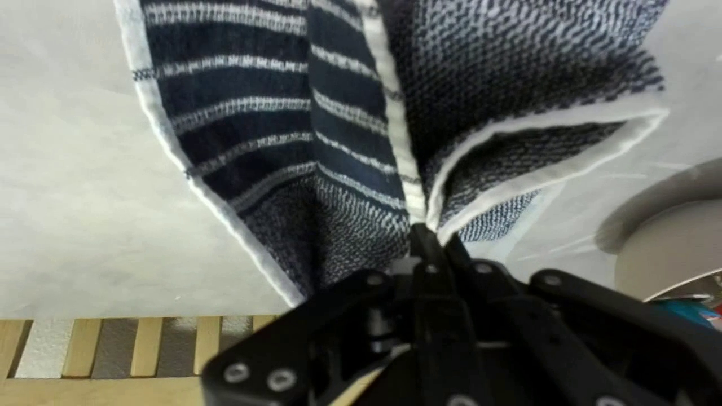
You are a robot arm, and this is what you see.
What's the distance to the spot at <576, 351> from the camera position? Approximately 8.4 cm.
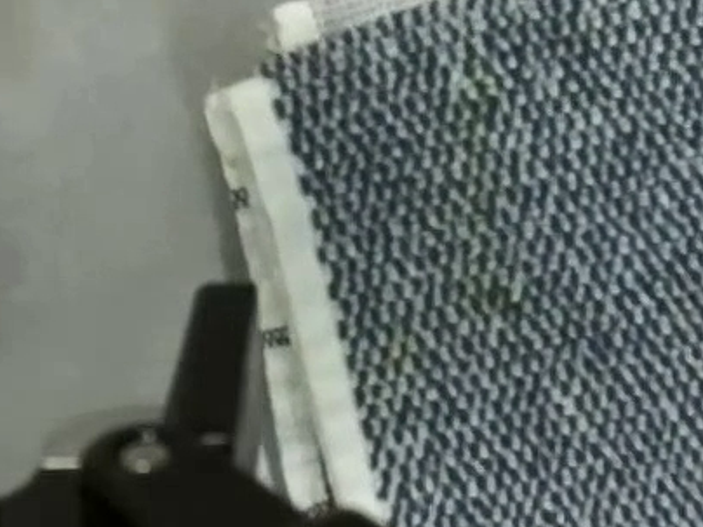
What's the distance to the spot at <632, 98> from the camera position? Approximately 22.0 cm.
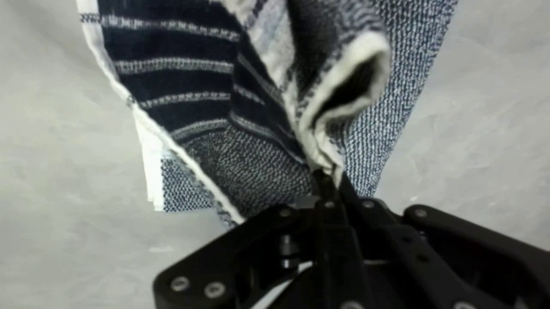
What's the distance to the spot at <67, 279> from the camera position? Approximately 31.7 cm.
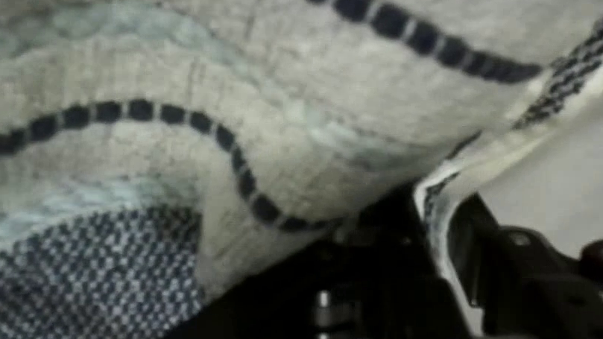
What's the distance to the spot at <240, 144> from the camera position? Approximately 12.0 cm.
